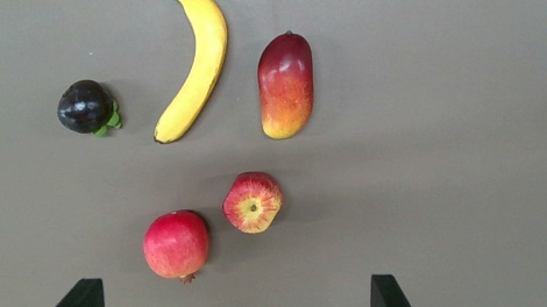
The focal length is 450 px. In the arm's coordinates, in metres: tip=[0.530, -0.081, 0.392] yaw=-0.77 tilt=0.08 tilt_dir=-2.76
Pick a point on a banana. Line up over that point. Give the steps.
Banana: pixel (204, 15)
Going straight down, the gripper lands at: (269, 121)
Gap right in the image: about -0.072 m
Gap up in the image: about 0.121 m
Image right, in the arm's axes = (cos(yaw), sin(yaw)) = (cos(-0.77), sin(-0.77)) = (0.718, -0.696)
Image up, in the arm's axes = (-sin(yaw), cos(yaw)) = (0.696, 0.718)
Move = gap right * image right + gap up * image up = -0.072 * (0.718, -0.696) + 0.121 * (0.696, 0.718) = (0.033, 0.137) m
Goal = tip + move = (0.530, -0.081) + (0.033, 0.137) = (0.563, 0.056) m
Distance to move = sqrt(0.033^2 + 0.137^2) = 0.141 m
Lined up before moving (within 0.02 m)? 0.141 >= 0.02, so no
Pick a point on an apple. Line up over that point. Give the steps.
Apple: pixel (254, 201)
Going straight down, the gripper lands at: (269, 121)
Gap right in the image: about -0.019 m
Gap up in the image: about -0.090 m
Image right, in the arm's axes = (cos(yaw), sin(yaw)) = (cos(-0.77), sin(-0.77)) = (0.718, -0.696)
Image up, in the arm's axes = (-sin(yaw), cos(yaw)) = (0.696, 0.718)
Move = gap right * image right + gap up * image up = -0.019 * (0.718, -0.696) + (-0.090) * (0.696, 0.718) = (-0.076, -0.051) m
Goal = tip + move = (0.530, -0.081) + (-0.076, -0.051) = (0.454, -0.132) m
Distance to move = sqrt((-0.076)^2 + (-0.051)^2) = 0.092 m
Lined up before moving (within 0.02 m)? 0.092 >= 0.02, so no
